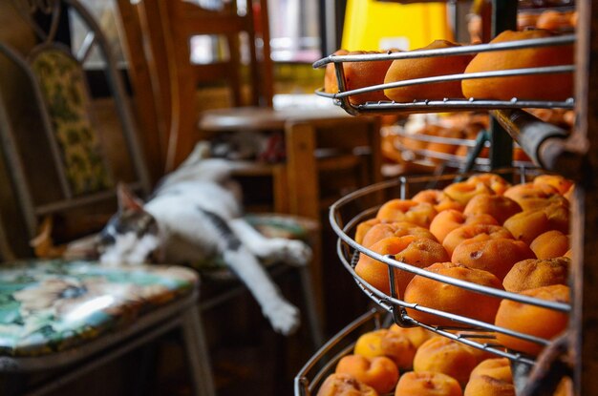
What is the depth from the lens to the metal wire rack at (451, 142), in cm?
125.8
